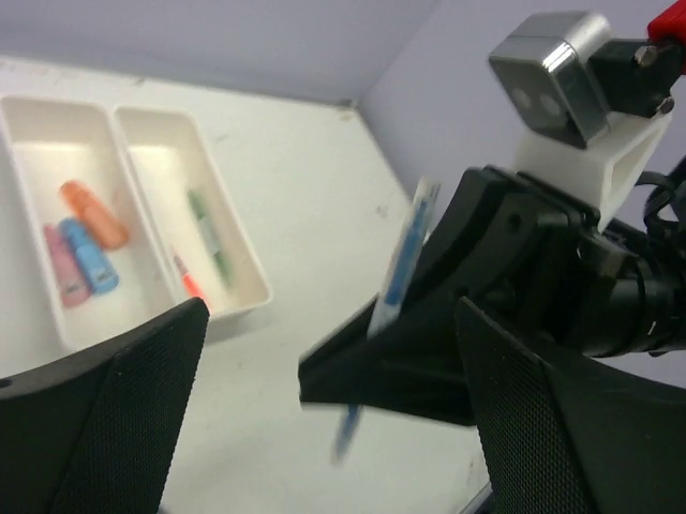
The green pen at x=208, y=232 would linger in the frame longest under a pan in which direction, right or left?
left
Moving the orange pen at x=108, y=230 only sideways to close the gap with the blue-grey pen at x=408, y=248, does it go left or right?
right
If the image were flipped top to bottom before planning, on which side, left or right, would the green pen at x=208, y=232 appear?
left
